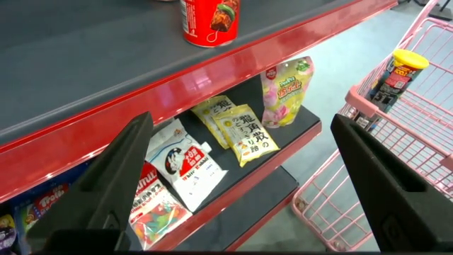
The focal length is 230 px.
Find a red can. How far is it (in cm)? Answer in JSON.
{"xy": [209, 15], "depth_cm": 23.8}
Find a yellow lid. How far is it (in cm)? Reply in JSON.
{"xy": [408, 57], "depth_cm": 49.6}
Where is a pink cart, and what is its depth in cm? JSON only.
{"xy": [334, 209], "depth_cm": 109.2}
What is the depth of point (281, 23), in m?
0.31
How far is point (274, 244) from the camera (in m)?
1.02
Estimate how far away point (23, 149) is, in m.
0.18
